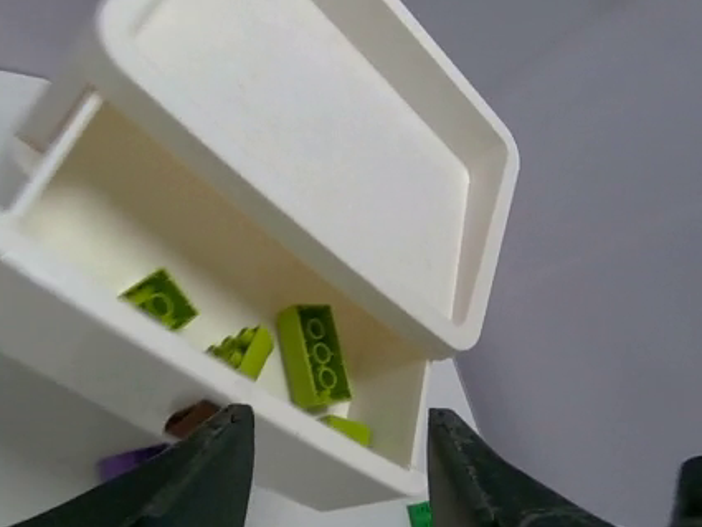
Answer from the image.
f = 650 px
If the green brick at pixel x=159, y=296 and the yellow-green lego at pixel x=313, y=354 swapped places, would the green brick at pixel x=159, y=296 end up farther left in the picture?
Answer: no
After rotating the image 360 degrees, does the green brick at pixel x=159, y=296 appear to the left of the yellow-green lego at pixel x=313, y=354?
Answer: yes
